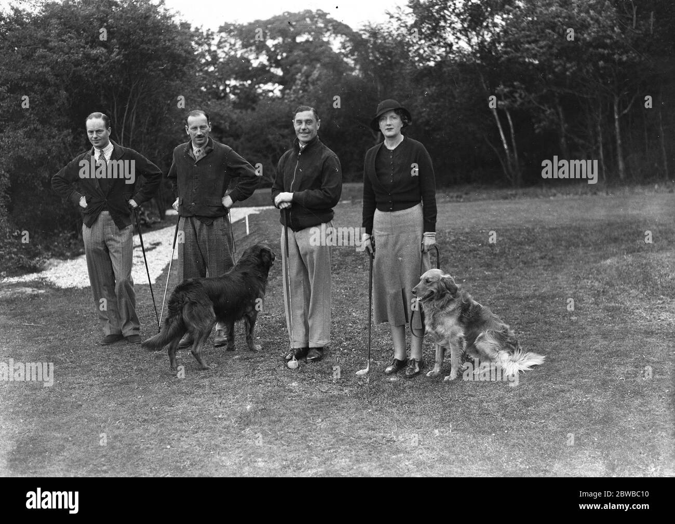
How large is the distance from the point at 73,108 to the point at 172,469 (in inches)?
672

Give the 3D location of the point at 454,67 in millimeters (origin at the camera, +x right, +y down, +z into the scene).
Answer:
(5205, -8633, 31125)

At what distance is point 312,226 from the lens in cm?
681

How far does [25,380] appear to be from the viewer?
6773mm

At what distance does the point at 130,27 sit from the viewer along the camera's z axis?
803 inches

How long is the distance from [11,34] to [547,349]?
15752 millimetres

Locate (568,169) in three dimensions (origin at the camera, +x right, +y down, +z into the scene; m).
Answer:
(9.69, -3.90, 29.41)

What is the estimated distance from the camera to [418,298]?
6.28 metres

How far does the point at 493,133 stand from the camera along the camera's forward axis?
1277 inches

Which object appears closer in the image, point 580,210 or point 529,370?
point 529,370

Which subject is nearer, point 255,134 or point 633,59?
point 633,59

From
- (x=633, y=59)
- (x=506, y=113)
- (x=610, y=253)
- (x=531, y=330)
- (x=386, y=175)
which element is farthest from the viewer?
(x=506, y=113)

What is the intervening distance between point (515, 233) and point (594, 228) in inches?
73.4

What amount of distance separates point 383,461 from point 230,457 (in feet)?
3.37

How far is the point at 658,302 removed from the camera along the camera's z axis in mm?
9320

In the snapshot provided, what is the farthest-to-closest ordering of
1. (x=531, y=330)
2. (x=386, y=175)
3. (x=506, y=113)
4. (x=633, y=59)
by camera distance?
1. (x=506, y=113)
2. (x=633, y=59)
3. (x=531, y=330)
4. (x=386, y=175)

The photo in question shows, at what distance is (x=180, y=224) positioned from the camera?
7664 mm

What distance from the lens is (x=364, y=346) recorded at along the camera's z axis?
7.89 m

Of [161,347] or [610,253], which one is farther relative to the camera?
[610,253]

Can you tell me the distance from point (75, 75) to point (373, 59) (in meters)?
17.0

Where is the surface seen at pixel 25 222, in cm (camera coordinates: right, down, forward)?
(-747, -95, 1677)

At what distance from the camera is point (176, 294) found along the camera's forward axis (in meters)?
6.66

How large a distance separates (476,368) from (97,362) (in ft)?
12.8
